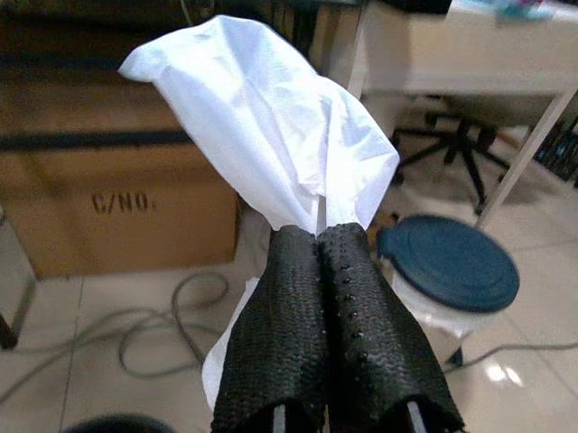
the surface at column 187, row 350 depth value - 81 cm.
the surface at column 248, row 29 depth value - 12 cm.
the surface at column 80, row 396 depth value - 72 cm.
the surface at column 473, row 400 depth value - 81 cm.
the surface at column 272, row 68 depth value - 11 cm.
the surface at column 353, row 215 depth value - 11 cm.
